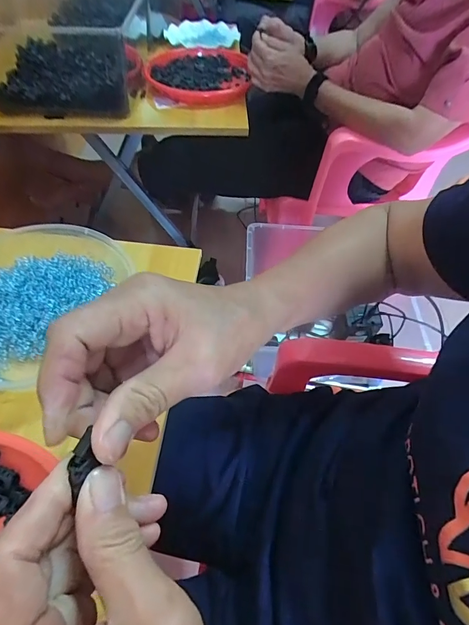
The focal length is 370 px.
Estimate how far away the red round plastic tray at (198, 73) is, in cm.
85.3
